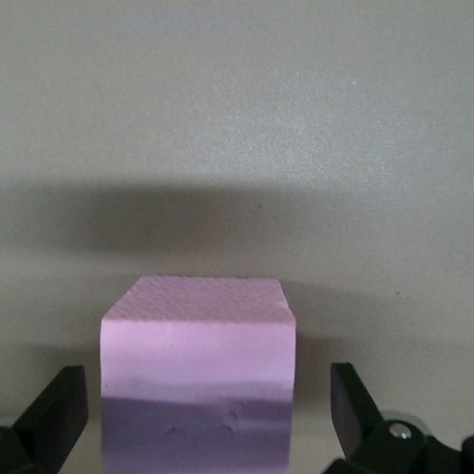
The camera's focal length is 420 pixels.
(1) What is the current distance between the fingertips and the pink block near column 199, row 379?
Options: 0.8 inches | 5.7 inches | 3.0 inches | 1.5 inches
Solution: 1.5 inches
